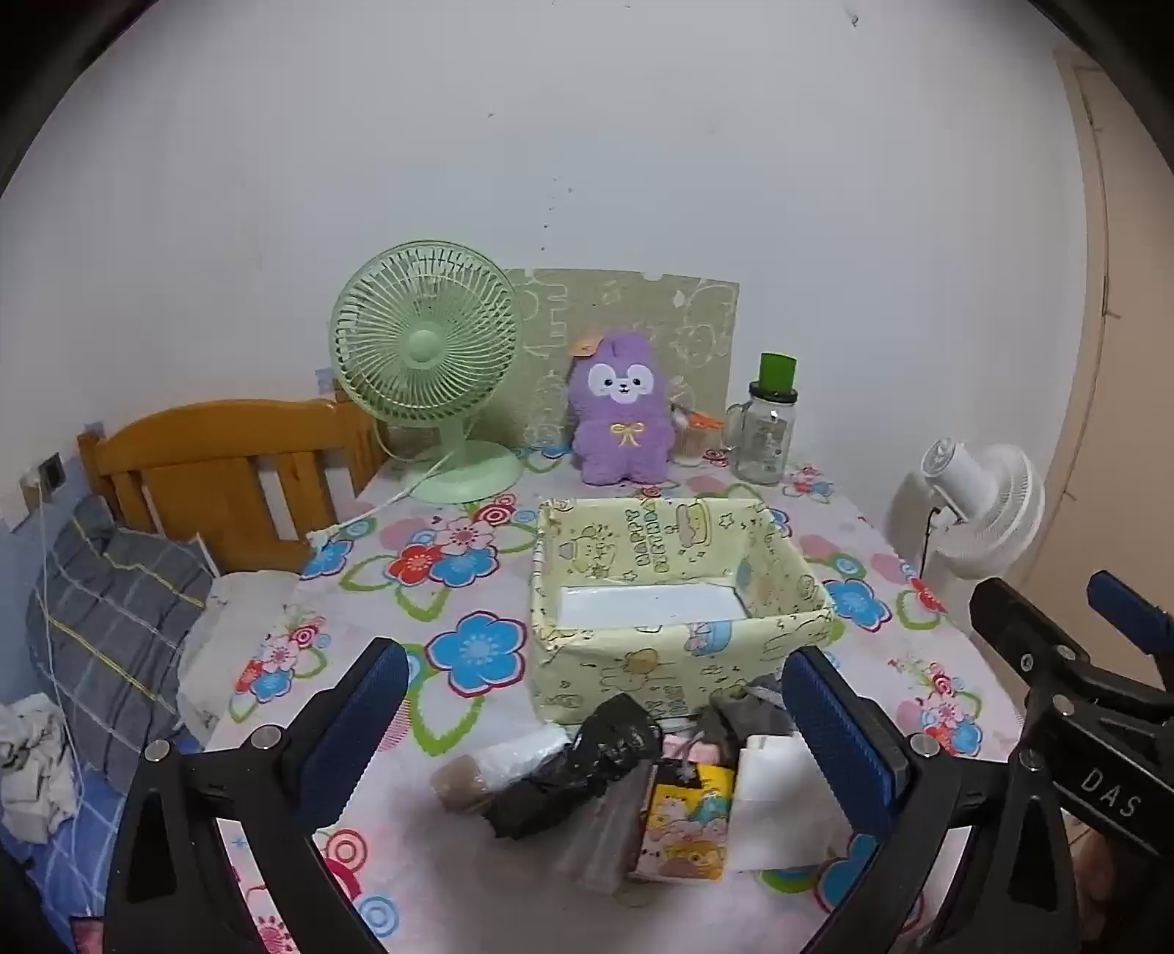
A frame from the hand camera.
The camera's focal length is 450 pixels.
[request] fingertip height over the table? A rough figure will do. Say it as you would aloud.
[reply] Eighteen centimetres.
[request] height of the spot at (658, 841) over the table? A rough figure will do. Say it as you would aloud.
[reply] Three centimetres.
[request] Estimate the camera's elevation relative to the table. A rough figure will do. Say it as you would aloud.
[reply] Twenty-eight centimetres.
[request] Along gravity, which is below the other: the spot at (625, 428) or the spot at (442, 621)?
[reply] The spot at (442, 621).
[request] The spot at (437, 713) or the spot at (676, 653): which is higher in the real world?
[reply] The spot at (676, 653).
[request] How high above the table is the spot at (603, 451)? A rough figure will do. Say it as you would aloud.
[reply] Five centimetres.
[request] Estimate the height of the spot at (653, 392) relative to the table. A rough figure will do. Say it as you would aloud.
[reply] Twelve centimetres.
